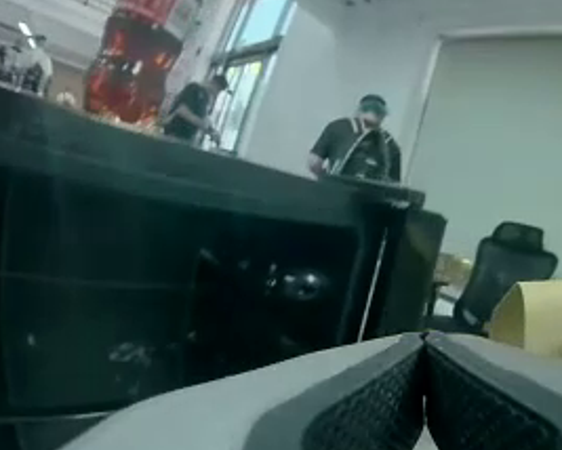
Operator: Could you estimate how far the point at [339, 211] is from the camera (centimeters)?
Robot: 27.4 centimeters
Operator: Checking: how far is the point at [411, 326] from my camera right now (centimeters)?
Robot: 29.8 centimeters
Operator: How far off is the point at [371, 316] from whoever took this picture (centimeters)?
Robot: 30.9 centimeters
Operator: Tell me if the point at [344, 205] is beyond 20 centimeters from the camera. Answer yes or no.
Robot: yes
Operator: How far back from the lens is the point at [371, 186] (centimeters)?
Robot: 28.7 centimeters
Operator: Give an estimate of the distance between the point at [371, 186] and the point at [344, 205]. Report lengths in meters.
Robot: 0.036 meters
